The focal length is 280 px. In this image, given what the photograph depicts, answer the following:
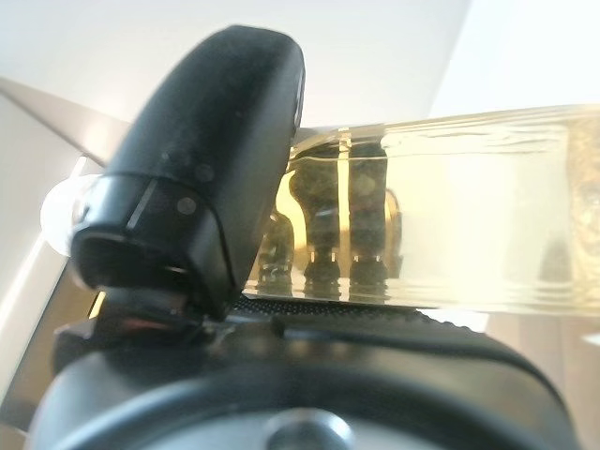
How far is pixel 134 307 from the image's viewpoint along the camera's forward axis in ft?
0.192

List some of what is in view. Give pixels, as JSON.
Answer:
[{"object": "clear bottle", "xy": [469, 215]}]
